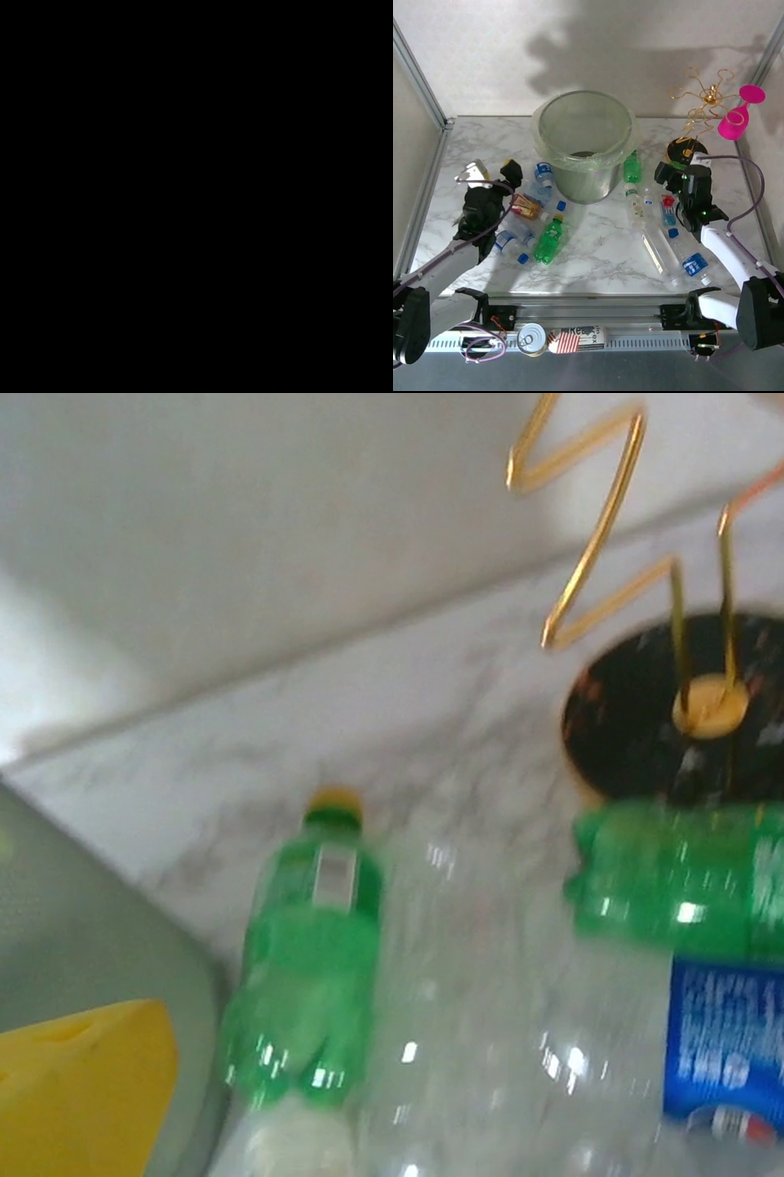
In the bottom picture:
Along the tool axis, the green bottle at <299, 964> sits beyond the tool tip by 14 cm.
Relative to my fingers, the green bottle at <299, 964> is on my left.
